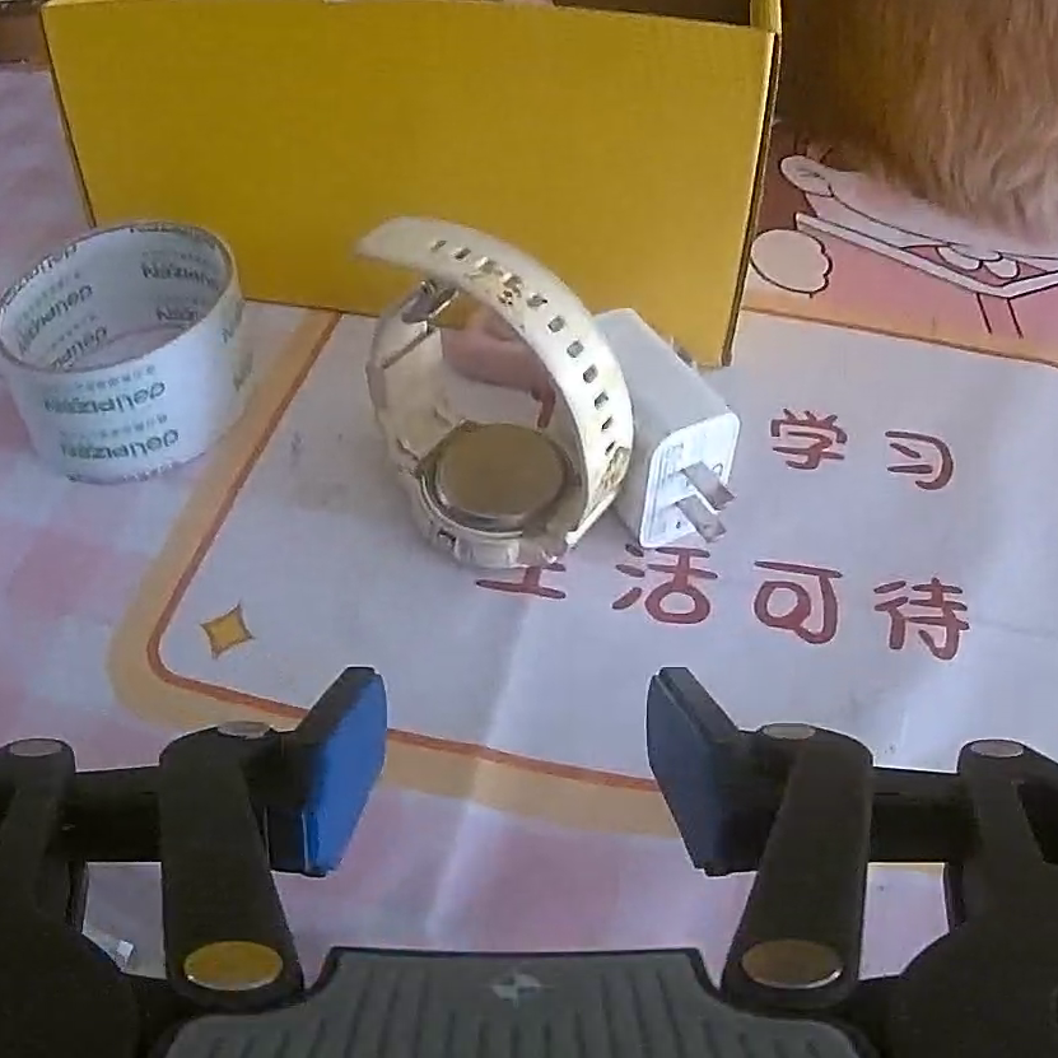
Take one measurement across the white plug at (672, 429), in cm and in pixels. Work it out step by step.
Real span ~ 5.5 cm
Edges: (665, 343), (681, 540)
Apparent span = sqrt((681 - 665)**2 + (540 - 343)**2) = 198 px
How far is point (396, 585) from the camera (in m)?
0.25
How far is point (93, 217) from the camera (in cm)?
33.3
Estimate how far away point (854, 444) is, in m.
0.29
